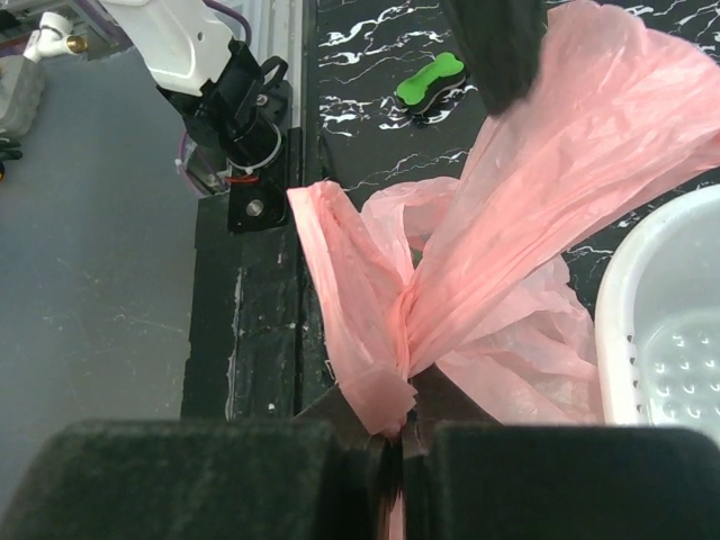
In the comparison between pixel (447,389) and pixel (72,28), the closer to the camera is pixel (447,389).
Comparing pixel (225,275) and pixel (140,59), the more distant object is pixel (140,59).
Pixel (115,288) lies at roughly 576 mm from the camera.
